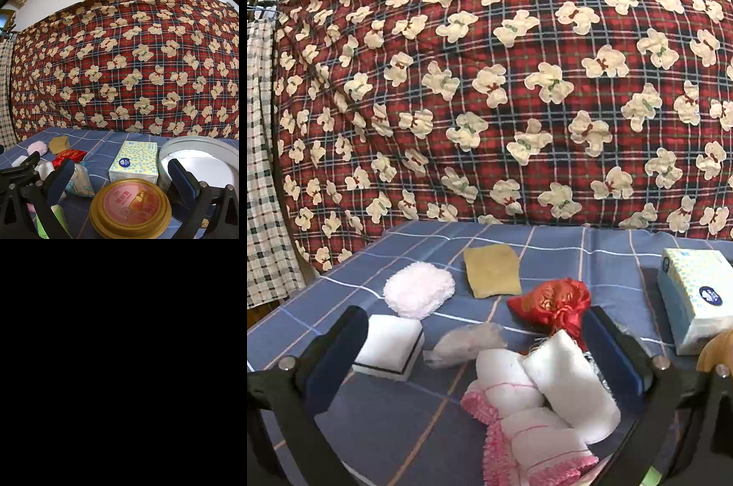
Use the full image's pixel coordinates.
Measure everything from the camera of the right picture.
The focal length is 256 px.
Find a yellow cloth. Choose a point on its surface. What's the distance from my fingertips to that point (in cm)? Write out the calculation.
Where the fingertips would meet: at (473, 302), depth ≈ 13.1 cm
Yellow cloth: at (491, 269), depth ≈ 27.7 cm
Ahead = object depth - fingertip depth = 27.7 - 13.1 = 14.6 cm
Right of the fingertips ≈ 2.0 cm
Down from the fingertips ≈ 0.3 cm
Distance = sqrt(ahead^2 + right^2 + down^2) = sqrt(14.6^2 + 2.0^2 + 0.3^2) = 14.7 cm
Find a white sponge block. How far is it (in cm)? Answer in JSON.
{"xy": [391, 345], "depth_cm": 19.6}
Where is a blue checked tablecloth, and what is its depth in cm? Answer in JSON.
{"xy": [404, 430], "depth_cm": 14.0}
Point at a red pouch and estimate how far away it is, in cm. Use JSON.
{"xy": [551, 303], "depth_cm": 20.1}
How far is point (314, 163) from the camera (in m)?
0.605
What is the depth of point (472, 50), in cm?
35.4
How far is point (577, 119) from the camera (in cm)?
35.3
